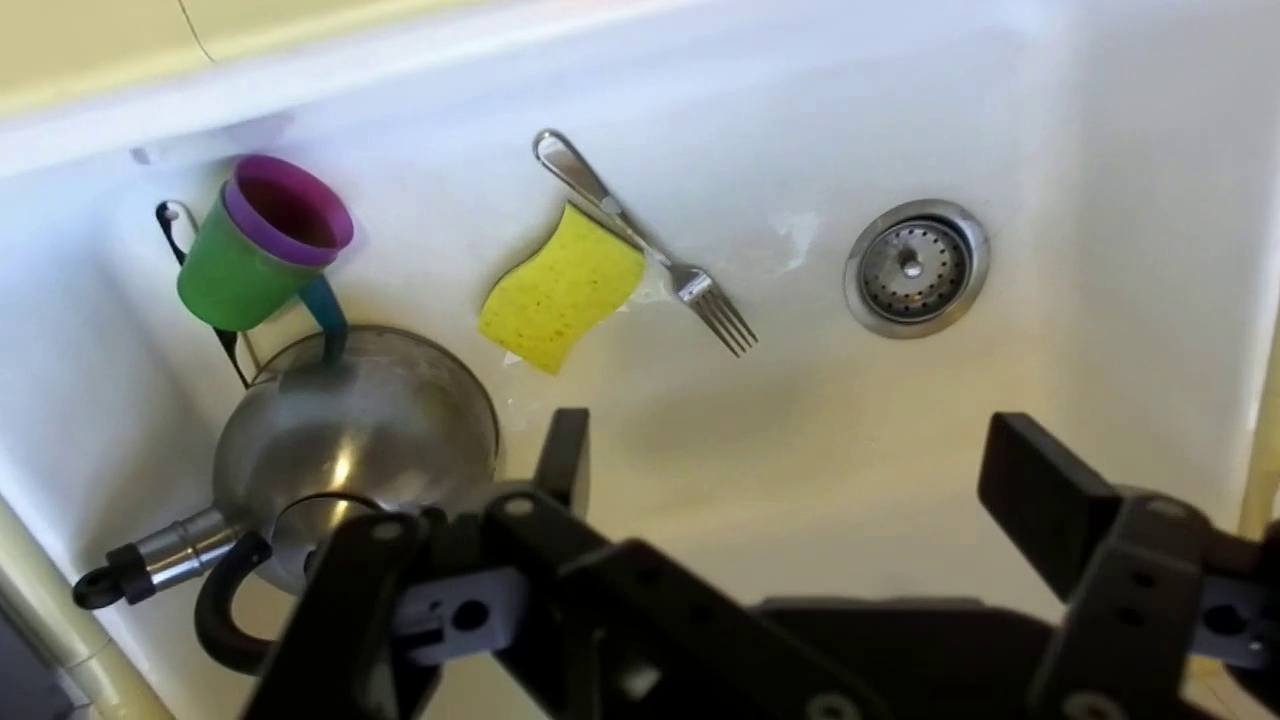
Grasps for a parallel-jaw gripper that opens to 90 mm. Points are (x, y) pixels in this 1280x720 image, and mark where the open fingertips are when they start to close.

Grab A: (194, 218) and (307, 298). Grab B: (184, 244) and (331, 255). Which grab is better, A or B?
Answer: A

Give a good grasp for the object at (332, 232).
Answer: [[189, 208], [309, 303]]

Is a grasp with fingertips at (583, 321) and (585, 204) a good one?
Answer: No

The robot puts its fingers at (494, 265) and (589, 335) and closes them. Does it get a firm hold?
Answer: Yes

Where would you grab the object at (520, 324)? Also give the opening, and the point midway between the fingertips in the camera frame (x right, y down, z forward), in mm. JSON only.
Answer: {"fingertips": [[510, 249], [605, 325]], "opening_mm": 90, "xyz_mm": [-63, -55, 538]}

